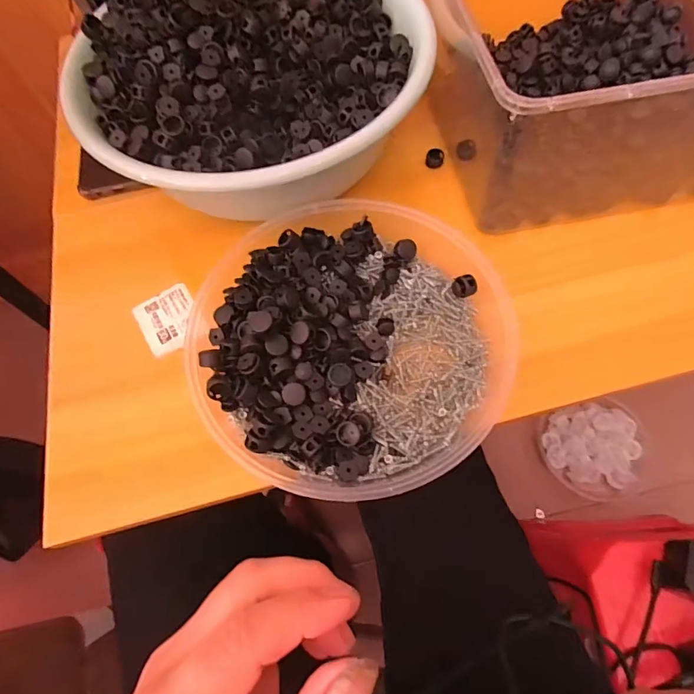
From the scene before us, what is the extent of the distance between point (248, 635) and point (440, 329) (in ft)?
0.819

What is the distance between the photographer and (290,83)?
0.364 m

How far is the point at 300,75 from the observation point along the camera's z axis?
368 millimetres

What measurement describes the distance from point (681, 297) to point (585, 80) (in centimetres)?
22.6

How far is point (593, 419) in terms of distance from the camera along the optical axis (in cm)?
78.2

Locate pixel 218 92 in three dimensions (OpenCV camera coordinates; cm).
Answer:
(-9.9, -19.7, 34.4)

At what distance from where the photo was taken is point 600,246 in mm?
386

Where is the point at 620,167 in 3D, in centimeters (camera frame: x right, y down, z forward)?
(23.8, -15.6, 38.6)

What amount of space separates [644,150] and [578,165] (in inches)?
2.47

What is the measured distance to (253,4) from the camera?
0.383 meters

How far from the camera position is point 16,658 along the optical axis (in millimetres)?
443

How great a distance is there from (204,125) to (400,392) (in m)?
0.252

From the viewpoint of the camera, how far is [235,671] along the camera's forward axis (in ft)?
0.469

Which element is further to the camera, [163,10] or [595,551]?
[595,551]

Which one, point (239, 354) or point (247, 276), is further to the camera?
point (247, 276)

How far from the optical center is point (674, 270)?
14.88 inches

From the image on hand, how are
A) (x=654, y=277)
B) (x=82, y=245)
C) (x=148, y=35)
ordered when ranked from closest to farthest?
1. (x=148, y=35)
2. (x=654, y=277)
3. (x=82, y=245)

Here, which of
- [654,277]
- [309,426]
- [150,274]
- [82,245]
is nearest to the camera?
[309,426]

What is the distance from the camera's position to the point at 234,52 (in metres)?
0.359

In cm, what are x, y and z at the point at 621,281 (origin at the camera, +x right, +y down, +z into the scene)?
(23.8, -5.6, 38.5)

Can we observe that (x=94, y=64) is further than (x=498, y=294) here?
Yes

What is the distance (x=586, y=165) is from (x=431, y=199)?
0.440ft

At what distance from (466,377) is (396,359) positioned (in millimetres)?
54
